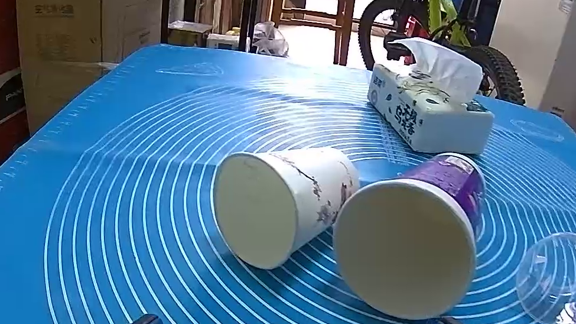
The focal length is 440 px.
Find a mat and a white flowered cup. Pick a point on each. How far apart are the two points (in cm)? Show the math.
Mat: pixel (6, 273), depth ≈ 21.8 cm
White flowered cup: pixel (278, 208), depth ≈ 23.1 cm
Gap in the image plane ≈ 16.7 cm
Depth gap = 23.1 − 21.8 = 1.3 cm
Total distance = √(gap in the image plane² + depth gap²) = √(16.7² + 1.3²) = 16.8 cm
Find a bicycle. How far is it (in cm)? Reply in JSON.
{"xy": [432, 7], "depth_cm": 119.6}
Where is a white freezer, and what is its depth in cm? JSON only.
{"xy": [568, 25], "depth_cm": 110.6}
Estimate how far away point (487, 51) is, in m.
0.797
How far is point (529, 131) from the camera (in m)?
0.534
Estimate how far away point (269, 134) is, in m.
0.403
